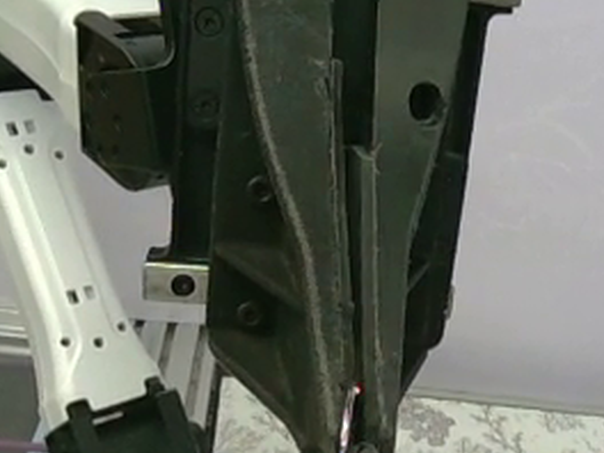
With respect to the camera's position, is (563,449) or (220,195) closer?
(220,195)

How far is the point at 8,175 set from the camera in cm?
52.3

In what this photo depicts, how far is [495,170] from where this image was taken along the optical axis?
777 mm

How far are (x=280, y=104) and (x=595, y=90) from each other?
24.29 inches

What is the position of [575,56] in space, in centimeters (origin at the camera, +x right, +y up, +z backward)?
(21.9, 13.5, -73.1)

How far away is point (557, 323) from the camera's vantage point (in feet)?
2.772

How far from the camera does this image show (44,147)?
0.538 m

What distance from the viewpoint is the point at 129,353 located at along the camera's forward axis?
0.521 meters

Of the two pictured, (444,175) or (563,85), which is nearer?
(444,175)

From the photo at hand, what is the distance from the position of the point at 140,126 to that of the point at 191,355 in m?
0.504

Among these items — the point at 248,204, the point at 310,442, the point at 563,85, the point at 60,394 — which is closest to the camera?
the point at 310,442

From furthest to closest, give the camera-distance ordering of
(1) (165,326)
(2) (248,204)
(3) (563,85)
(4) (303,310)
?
(1) (165,326) → (3) (563,85) → (2) (248,204) → (4) (303,310)

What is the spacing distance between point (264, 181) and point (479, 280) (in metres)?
0.652

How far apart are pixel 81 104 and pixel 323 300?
0.225m

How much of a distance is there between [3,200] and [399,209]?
0.390m

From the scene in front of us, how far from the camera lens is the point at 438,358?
2.845ft

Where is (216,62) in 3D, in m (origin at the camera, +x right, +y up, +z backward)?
(-0.019, 0.036, -0.211)

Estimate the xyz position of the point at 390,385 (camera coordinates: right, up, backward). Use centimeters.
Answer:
(1.6, -2.9, -16.0)

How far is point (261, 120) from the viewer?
183mm

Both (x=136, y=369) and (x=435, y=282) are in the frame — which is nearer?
(x=435, y=282)

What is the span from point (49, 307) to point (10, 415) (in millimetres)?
267

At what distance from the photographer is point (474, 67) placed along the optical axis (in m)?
0.213

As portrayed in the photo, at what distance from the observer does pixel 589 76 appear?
737 millimetres
